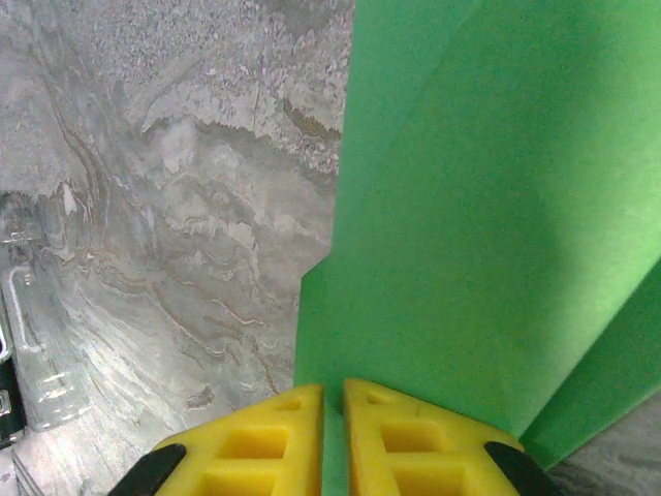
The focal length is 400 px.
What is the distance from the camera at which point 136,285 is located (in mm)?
177

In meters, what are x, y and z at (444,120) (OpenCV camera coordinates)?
(0.019, -0.022, 0.069)

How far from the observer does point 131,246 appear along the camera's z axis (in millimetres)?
175

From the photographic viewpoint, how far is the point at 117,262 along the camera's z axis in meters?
0.189

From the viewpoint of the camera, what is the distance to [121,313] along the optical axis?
197 millimetres

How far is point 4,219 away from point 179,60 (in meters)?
0.355

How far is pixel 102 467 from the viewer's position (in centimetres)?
26.8

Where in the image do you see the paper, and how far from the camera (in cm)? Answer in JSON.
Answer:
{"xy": [485, 207], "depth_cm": 6.6}

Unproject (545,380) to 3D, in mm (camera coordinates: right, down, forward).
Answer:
(34, 21, 63)

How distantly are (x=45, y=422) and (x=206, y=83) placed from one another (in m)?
0.423

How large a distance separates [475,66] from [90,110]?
182 mm

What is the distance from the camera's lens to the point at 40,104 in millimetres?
234

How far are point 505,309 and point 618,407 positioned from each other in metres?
0.020

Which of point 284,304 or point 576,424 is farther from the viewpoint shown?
point 284,304

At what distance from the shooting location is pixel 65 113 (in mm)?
207

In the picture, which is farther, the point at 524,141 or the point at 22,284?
the point at 22,284

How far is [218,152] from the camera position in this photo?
0.119m

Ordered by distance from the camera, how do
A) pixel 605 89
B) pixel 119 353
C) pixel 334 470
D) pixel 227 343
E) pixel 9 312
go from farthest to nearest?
pixel 9 312 → pixel 119 353 → pixel 227 343 → pixel 334 470 → pixel 605 89
